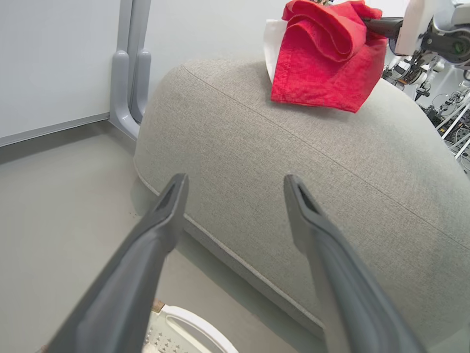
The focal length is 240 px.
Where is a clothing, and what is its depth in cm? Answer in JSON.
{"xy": [321, 59], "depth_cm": 29.5}
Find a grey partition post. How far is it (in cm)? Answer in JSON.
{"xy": [130, 73], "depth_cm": 60.0}
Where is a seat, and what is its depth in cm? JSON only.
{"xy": [307, 172], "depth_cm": 29.1}
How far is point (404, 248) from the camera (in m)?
0.266
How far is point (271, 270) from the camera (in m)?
0.355
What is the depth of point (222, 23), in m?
0.771
